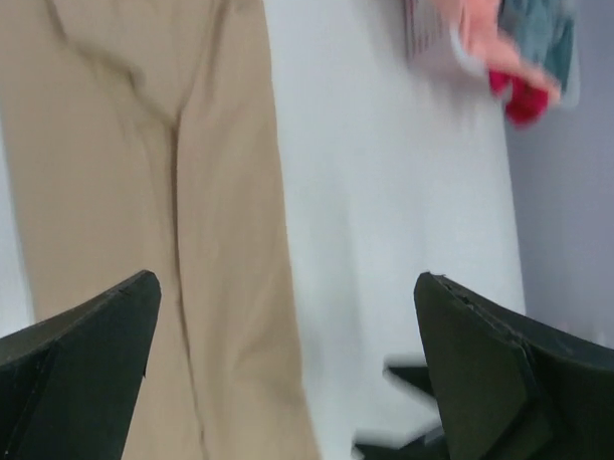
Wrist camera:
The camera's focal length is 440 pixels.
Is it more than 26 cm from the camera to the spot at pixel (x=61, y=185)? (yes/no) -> Yes
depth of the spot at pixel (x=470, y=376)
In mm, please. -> 105 mm
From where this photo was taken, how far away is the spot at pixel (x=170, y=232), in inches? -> 15.7 in
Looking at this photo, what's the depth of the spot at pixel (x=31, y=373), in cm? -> 7.4 cm
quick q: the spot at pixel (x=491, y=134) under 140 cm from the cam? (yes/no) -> Yes
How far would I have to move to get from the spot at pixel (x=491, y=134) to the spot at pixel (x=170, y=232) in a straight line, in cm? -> 56.4 cm
